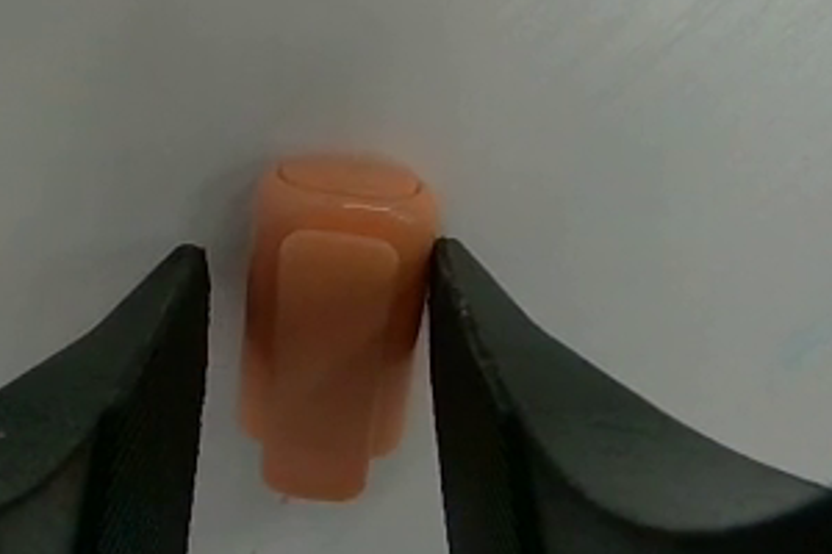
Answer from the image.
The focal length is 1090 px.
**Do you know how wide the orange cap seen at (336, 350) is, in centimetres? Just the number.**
2.2

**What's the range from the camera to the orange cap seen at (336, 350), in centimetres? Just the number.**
13.7

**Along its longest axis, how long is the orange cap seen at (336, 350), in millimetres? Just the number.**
46

